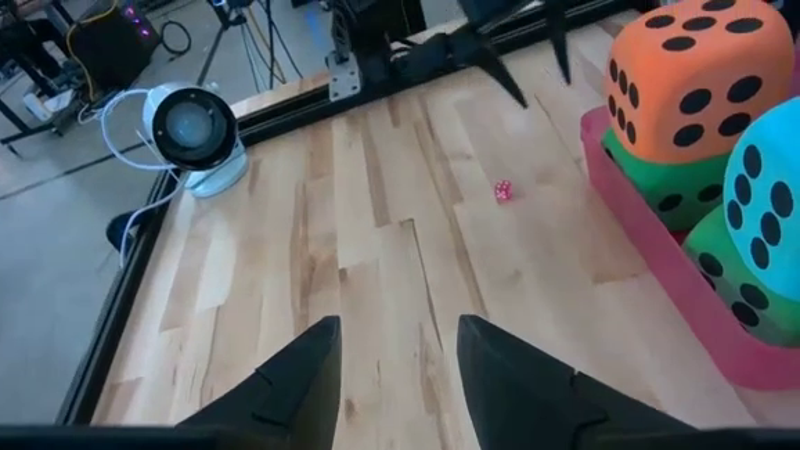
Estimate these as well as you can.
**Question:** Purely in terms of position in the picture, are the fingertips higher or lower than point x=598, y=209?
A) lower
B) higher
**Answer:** A)

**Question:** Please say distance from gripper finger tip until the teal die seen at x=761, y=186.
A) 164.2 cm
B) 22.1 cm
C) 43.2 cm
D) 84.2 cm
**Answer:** B)

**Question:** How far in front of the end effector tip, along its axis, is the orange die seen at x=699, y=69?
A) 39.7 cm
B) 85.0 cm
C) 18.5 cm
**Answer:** C)

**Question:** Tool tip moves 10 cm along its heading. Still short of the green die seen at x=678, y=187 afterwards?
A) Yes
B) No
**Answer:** A)

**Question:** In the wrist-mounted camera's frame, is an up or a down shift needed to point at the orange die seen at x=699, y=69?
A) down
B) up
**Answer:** B)

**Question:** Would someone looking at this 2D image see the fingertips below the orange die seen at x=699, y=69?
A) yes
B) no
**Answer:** A)

